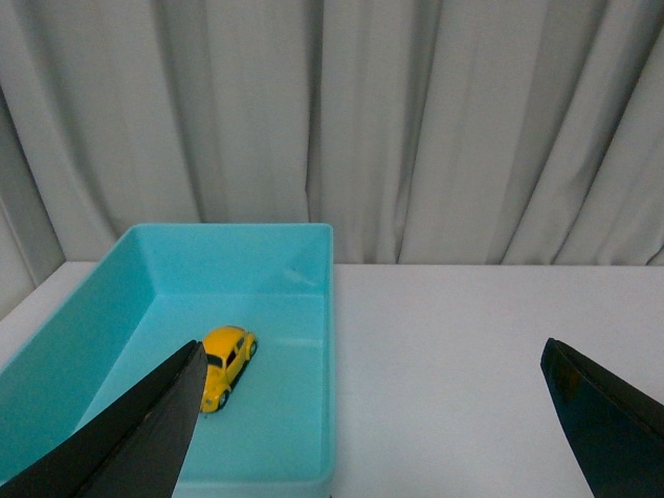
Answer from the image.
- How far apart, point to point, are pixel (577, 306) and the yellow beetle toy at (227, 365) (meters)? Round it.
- About 0.45 meters
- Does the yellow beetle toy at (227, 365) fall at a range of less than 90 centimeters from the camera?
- Yep
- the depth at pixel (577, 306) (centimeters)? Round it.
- About 55 centimeters
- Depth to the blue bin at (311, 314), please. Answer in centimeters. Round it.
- About 51 centimeters
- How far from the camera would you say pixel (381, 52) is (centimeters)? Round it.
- About 44 centimeters
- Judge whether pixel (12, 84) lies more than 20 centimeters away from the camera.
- Yep
